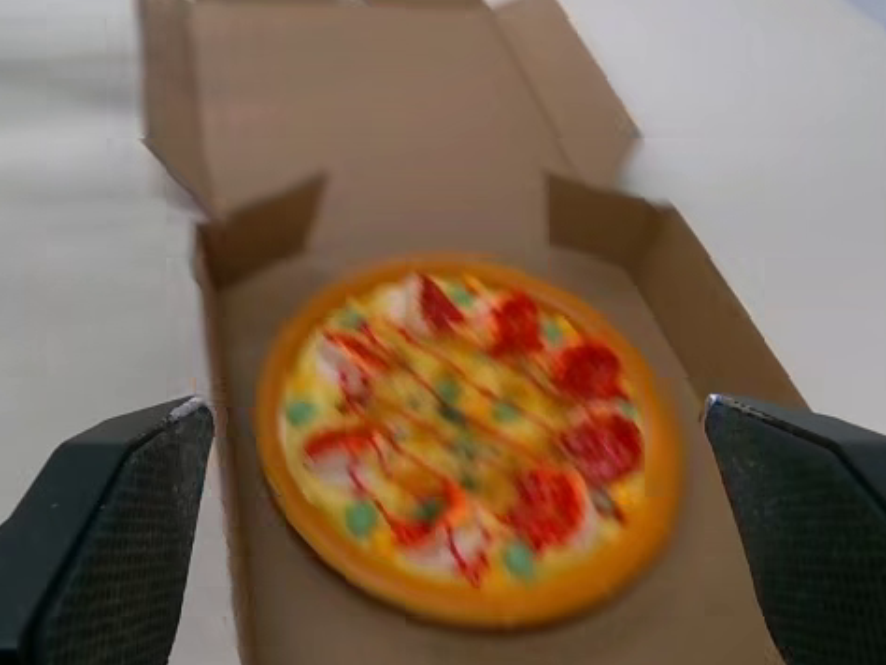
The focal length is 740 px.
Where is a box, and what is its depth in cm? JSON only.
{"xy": [283, 113], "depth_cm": 40.6}
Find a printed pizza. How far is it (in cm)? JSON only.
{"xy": [466, 426], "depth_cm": 26.7}
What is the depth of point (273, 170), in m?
0.38
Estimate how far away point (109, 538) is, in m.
0.07
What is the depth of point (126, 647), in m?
0.07
